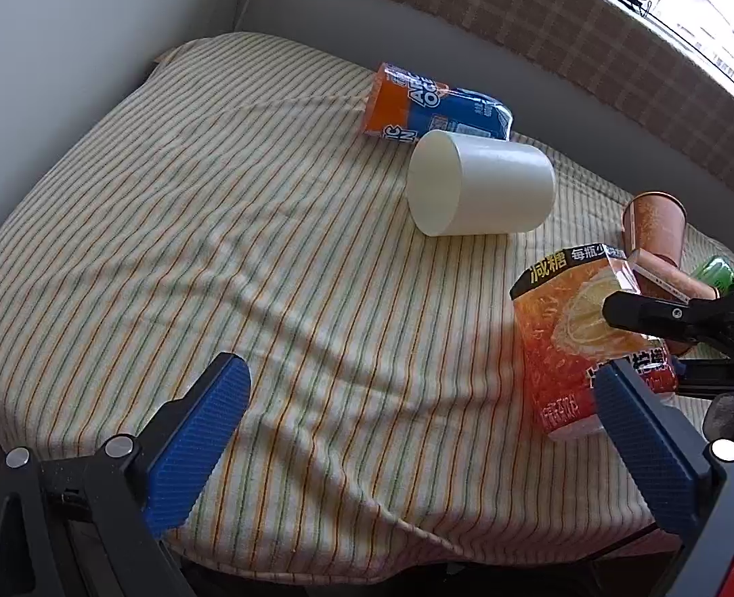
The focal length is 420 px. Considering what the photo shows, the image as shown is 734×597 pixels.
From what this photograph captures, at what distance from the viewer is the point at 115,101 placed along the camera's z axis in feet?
1.114

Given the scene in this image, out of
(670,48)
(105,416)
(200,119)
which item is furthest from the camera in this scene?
(670,48)

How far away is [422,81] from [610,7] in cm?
31.2

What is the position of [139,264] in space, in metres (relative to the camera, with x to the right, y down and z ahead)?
(-0.129, -0.015, 0.212)

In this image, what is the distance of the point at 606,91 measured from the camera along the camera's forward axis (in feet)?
1.446

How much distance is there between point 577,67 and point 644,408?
0.523 metres

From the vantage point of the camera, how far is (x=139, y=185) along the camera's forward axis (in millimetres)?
244

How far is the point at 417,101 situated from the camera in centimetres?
30.1

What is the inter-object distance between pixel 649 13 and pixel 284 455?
4.706ft

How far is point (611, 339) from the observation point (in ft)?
0.610

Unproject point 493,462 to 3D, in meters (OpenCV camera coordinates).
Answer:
(0.066, 0.091, 0.208)

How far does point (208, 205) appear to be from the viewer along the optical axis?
25.0 cm

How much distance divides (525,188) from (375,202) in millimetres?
107

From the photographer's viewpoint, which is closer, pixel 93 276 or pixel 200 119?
pixel 93 276

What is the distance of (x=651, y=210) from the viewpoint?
324 mm

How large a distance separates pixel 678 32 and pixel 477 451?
1428 millimetres

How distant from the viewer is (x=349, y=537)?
6.96 inches

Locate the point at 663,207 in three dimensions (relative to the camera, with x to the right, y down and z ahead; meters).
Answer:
(0.283, -0.080, 0.320)

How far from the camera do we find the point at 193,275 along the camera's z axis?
0.722ft

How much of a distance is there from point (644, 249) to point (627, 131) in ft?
0.931

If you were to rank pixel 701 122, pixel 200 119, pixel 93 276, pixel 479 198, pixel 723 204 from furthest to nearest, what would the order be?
1. pixel 723 204
2. pixel 701 122
3. pixel 200 119
4. pixel 479 198
5. pixel 93 276

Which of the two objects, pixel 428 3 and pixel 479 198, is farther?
pixel 428 3

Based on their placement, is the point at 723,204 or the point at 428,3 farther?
the point at 723,204
